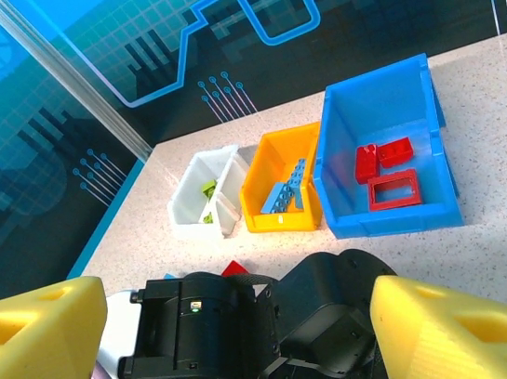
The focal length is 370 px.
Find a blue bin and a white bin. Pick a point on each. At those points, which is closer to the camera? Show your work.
Blue bin: pixel (389, 104), depth ≈ 57.8 cm
White bin: pixel (194, 200), depth ≈ 73.3 cm
Compare the depths: 57.8 < 73.3
Closer to the camera: blue bin
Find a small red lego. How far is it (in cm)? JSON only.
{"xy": [366, 158], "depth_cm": 56.2}
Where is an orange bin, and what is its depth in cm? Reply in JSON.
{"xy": [281, 149], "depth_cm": 67.0}
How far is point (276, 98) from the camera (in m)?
0.860
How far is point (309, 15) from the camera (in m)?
0.696
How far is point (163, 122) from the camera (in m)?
1.052
